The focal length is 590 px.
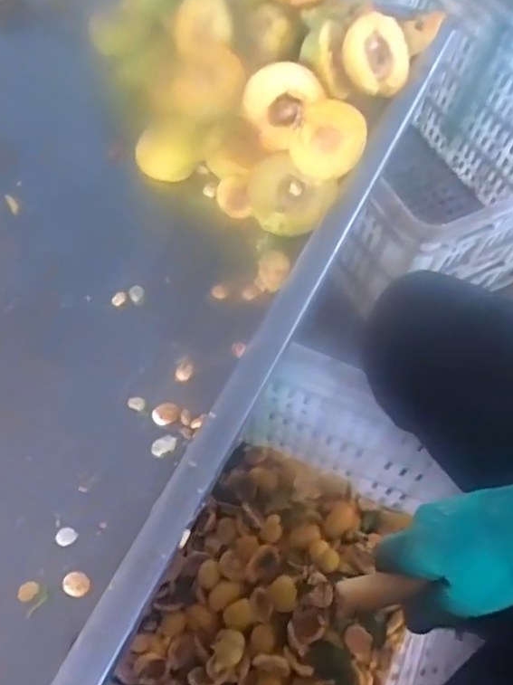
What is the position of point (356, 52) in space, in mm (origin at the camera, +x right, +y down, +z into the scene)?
(80, -234, 477)

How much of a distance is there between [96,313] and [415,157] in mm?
796

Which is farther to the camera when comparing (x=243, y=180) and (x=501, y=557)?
(x=243, y=180)

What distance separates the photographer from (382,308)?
20.58 inches

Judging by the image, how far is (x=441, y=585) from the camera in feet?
1.209

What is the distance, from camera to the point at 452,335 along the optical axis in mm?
529

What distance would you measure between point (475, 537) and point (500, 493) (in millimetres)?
34

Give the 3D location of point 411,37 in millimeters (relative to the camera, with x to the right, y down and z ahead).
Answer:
(129, -256, 498)

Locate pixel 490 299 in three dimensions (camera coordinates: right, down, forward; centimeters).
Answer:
(19.9, -3.7, 51.0)

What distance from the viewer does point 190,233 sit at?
47.5cm

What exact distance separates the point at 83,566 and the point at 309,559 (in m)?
0.390

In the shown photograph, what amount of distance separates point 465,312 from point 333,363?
0.124m

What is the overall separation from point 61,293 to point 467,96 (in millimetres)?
783

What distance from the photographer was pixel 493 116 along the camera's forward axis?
932 millimetres

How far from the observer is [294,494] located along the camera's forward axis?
724mm

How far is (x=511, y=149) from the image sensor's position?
0.926 meters

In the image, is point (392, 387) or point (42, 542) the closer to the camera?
point (42, 542)

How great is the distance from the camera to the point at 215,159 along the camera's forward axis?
0.494 m

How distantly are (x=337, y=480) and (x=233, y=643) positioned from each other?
0.225 meters

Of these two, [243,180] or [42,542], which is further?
[243,180]

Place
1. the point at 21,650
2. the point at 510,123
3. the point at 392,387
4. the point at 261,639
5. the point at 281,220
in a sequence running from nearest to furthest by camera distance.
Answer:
the point at 21,650 → the point at 281,220 → the point at 392,387 → the point at 261,639 → the point at 510,123

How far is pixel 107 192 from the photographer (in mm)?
468

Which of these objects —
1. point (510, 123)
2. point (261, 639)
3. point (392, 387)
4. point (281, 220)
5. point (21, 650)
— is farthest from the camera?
point (510, 123)
